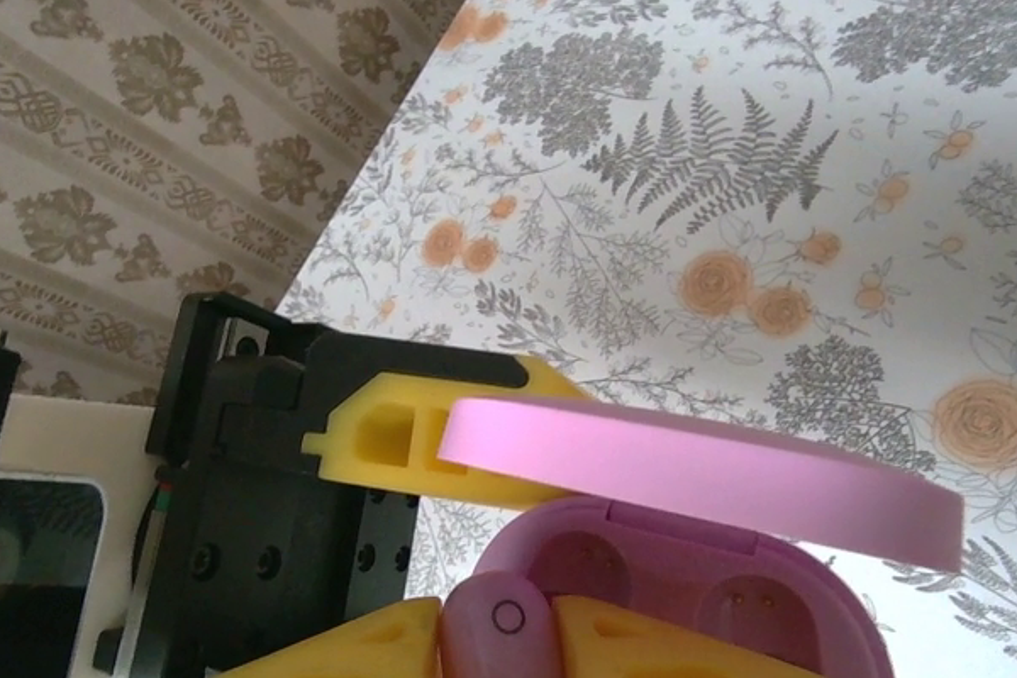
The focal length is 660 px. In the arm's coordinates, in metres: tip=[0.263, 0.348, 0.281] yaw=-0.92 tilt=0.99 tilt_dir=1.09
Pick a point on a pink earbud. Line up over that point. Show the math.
Pink earbud: at (502, 634)
Spot straight below the gripper: (499, 627)
Gap right in the picture ≈ 0.009 m
Gap up in the picture ≈ -0.002 m
Picture right, in the arm's axes = (cos(yaw), sin(yaw)) = (cos(-0.92), sin(-0.92)) = (0.606, -0.796)
Picture up, in the arm's axes = (-sin(yaw), cos(yaw)) = (0.796, 0.606)
Move = gap right × picture right + gap up × picture up = 0.009 × (0.606, -0.796) + (-0.002) × (0.796, 0.606) = (0.004, -0.008) m
Target = tip + move = (0.263, 0.348) + (0.004, -0.008) = (0.267, 0.340) m
Distance to move = √(0.004² + (-0.008)²) = 0.009 m
Lined up already (within 0.02 m)? 0.009 < 0.02, so yes
